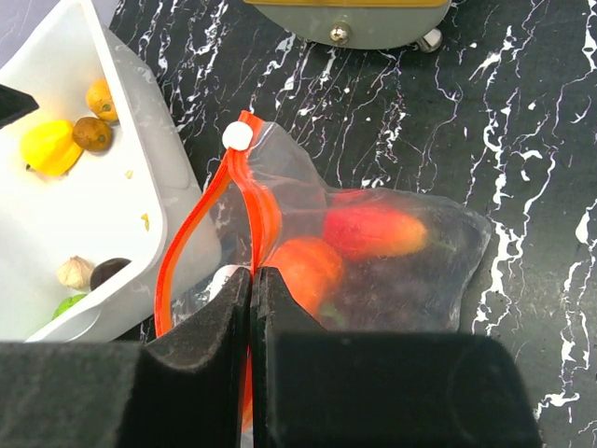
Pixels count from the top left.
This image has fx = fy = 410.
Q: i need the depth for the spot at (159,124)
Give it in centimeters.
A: 48.7 centimeters.
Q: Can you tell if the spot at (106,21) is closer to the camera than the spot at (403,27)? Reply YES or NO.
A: NO.
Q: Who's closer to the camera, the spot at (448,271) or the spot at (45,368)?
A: The spot at (45,368).
